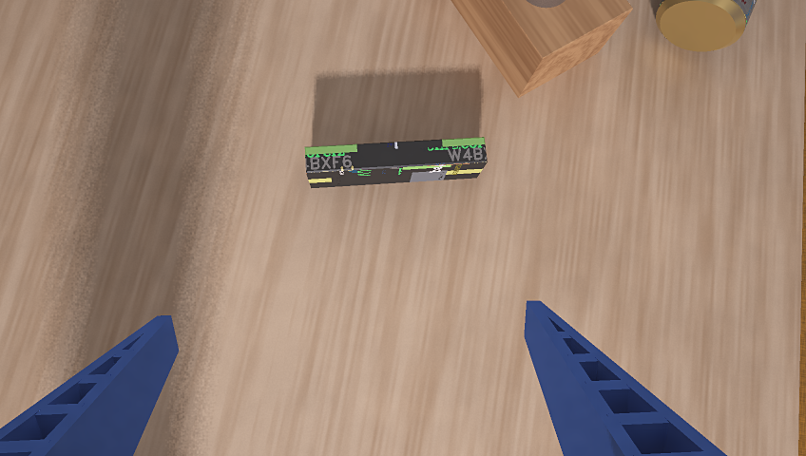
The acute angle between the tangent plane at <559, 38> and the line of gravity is 90°.
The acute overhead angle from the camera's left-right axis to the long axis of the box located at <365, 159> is 5°.
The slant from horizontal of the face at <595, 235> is 0°.
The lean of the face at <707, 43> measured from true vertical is 0°.
